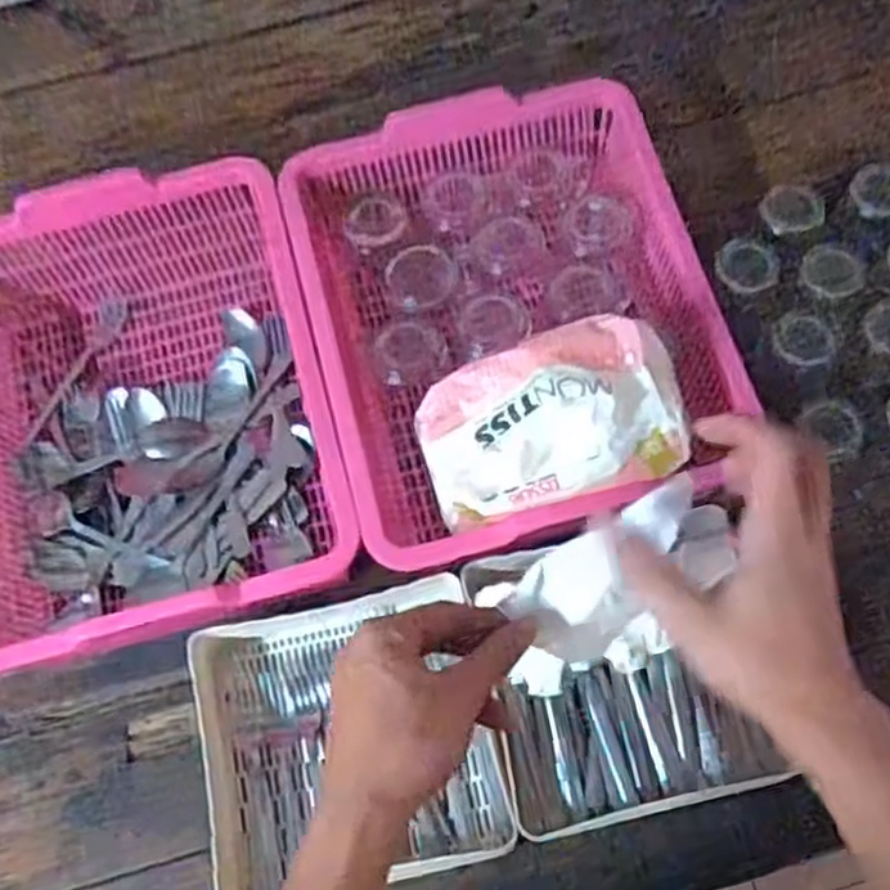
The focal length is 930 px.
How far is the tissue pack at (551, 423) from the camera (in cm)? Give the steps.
Endpoints: (422, 452), (678, 384)
True size ≈ 18.8 cm
Apparent size = √((678 − 422)² + (452 − 384)²) = 265 px
Distance = focal length × true size ÷ apparent size = 930 × 18.8 ÷ 265 = 66.0 cm
